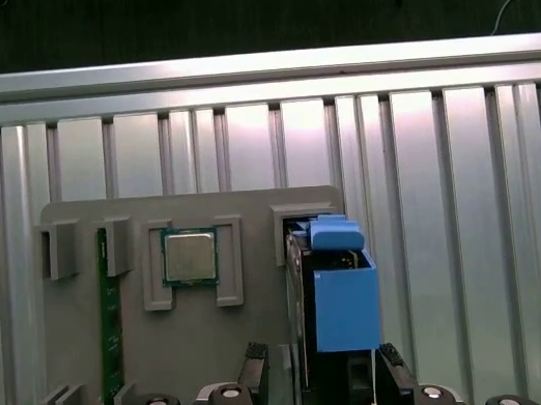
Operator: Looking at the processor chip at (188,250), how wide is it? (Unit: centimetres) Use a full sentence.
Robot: The true width of the processor chip at (188,250) is 3 centimetres.
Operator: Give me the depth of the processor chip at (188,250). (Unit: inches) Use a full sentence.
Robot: The estimated depth of the processor chip at (188,250) from the camera is 10 inches.
